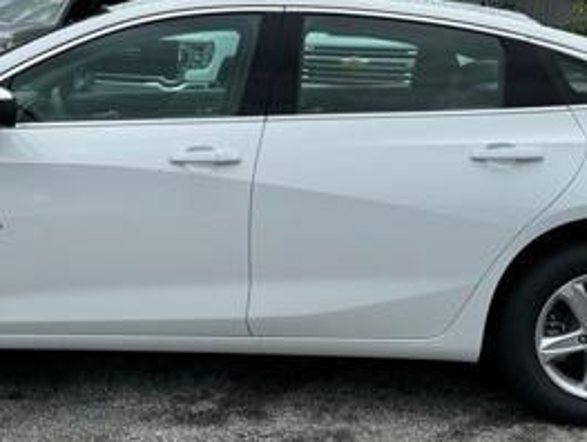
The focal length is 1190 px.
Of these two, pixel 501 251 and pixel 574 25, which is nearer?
pixel 501 251

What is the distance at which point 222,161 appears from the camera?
4301mm

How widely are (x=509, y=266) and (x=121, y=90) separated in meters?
1.59

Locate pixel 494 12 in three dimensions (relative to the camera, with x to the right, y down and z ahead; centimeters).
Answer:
(81, -84, 487)

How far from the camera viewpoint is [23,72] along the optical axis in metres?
4.42

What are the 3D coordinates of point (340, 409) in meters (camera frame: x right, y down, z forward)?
(0.18, 0.73, 4.66)

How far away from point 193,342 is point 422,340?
852 millimetres

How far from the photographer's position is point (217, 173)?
4305 mm

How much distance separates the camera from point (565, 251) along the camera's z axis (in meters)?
4.44

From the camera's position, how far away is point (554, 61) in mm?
4557

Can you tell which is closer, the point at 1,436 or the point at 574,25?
the point at 1,436

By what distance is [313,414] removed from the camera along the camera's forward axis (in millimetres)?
4594

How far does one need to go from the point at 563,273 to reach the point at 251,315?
3.77 ft

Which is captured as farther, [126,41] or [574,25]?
[574,25]

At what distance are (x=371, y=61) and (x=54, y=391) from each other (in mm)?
1784

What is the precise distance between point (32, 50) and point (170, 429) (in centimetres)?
151

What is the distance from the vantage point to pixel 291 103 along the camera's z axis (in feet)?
14.5

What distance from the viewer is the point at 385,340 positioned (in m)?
4.47

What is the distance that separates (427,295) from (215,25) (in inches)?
50.7

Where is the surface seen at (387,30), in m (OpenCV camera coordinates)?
(0.35, -0.72, 4.54)

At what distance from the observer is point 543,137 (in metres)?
4.42
